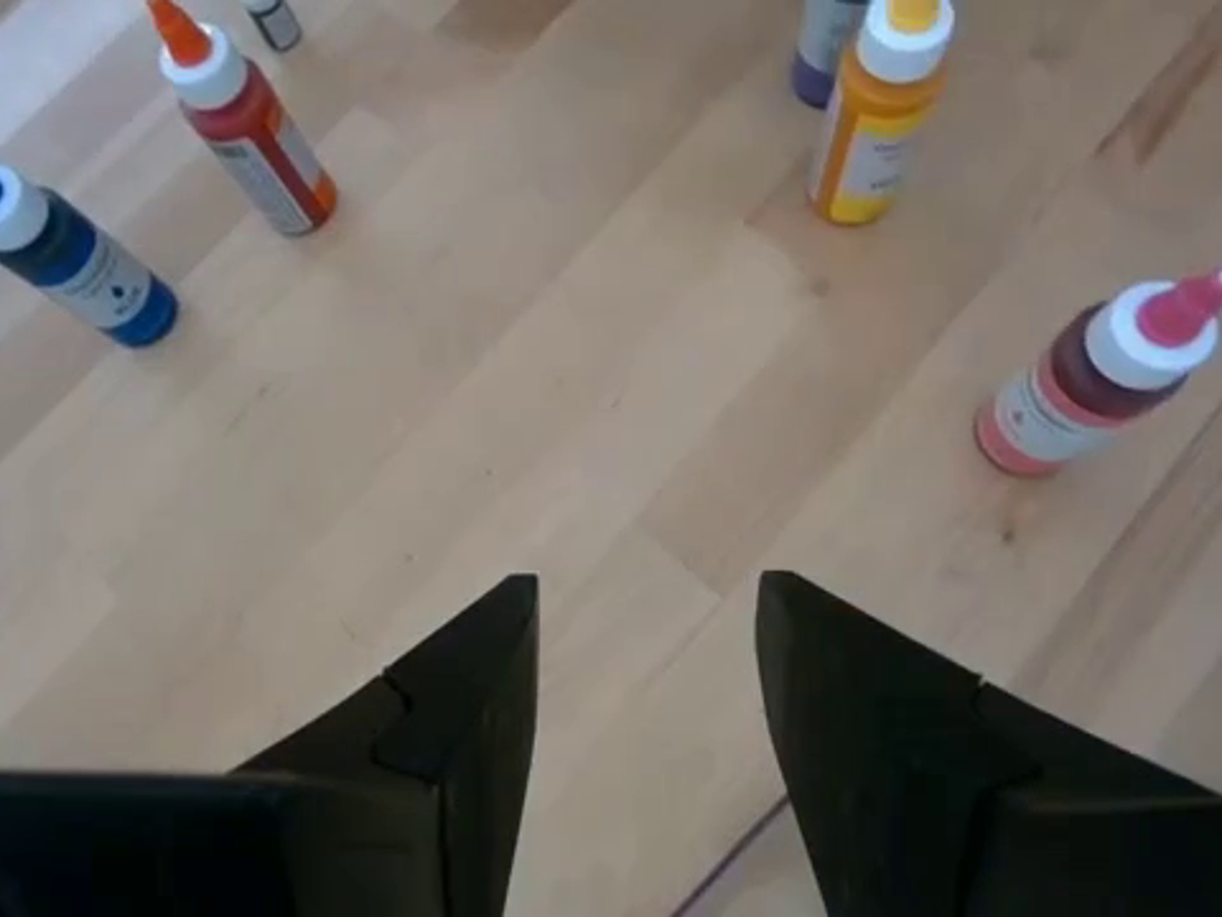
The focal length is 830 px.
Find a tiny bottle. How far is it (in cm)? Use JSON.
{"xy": [887, 87], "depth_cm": 27.3}
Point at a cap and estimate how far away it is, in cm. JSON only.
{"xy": [905, 36], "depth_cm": 25.7}
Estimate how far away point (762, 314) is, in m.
0.341
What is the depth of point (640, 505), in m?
0.325
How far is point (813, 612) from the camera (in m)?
0.090
